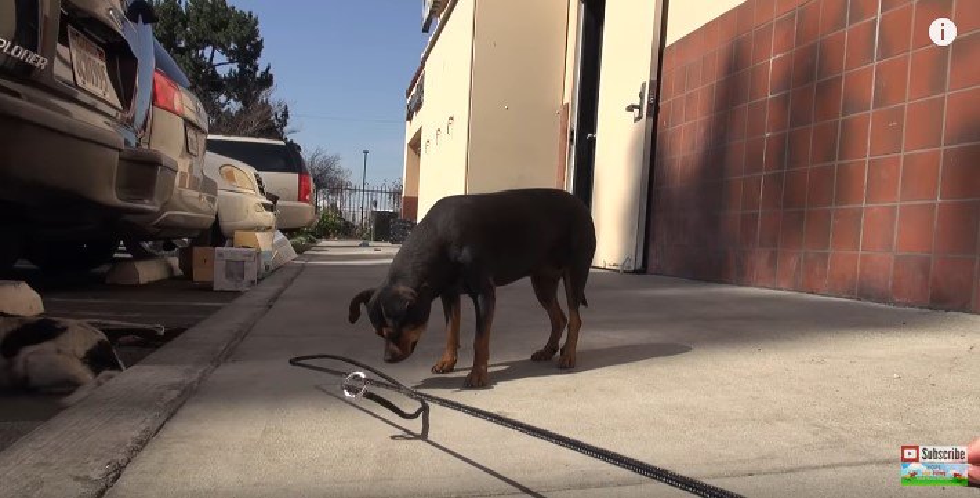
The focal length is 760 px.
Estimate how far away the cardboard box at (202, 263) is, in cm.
676.6
